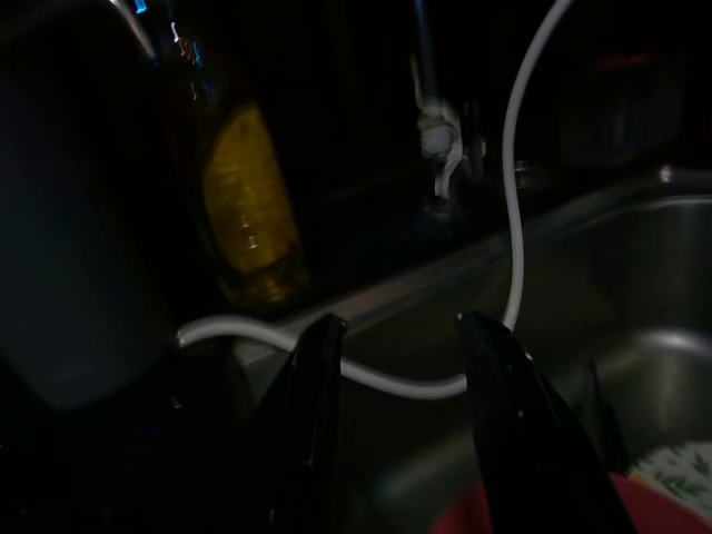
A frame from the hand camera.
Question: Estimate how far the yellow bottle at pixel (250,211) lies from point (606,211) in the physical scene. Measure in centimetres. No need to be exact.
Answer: ~38 centimetres

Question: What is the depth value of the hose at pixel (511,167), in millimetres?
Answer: ~432 millimetres

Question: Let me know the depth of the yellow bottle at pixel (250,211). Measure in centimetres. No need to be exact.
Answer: ~40 centimetres

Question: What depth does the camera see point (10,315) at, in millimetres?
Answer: ~281 millimetres

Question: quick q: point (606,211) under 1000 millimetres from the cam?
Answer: yes

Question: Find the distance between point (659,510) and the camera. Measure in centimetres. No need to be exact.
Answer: ~24 centimetres

